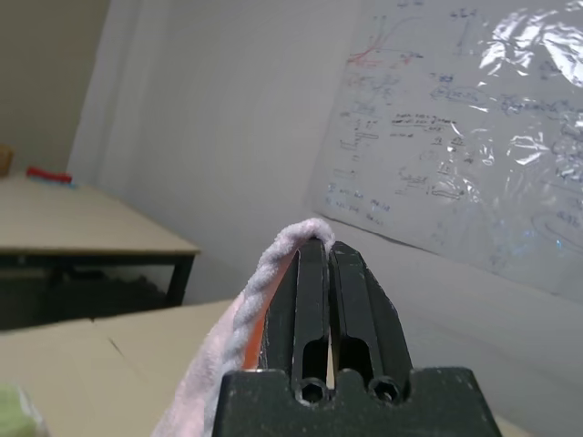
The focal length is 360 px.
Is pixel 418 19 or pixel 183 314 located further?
pixel 418 19

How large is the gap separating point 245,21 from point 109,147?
1.154 meters

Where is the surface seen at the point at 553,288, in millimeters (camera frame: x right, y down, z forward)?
(773, 194, 1024)

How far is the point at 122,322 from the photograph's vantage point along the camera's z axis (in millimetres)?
719

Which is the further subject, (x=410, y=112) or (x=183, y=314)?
(x=410, y=112)

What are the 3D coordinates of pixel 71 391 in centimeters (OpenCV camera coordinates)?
(-30.2, 24.0, 50.4)

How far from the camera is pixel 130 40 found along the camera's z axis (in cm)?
213.6

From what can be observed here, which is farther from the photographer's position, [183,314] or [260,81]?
[260,81]

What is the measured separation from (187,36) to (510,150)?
5.744 ft

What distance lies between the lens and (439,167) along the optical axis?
1214 mm

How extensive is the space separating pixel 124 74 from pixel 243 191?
3.848ft

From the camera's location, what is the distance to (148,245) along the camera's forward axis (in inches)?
49.29

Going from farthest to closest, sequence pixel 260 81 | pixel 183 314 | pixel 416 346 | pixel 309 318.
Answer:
pixel 260 81 > pixel 416 346 > pixel 183 314 > pixel 309 318

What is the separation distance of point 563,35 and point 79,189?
2.086m

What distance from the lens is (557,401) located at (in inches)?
39.86

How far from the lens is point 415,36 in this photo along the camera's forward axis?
1275 mm

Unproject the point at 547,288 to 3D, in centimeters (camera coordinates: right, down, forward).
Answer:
(76.2, 19.5, 103.1)

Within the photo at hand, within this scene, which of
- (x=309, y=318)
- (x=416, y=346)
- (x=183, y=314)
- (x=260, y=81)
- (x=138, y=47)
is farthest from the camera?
(x=138, y=47)

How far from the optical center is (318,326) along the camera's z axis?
84 millimetres

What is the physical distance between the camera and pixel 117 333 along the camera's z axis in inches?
26.64

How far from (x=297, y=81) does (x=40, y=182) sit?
4.377 feet

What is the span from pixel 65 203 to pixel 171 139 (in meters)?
0.735

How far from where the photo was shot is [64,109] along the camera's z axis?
200.3 centimetres
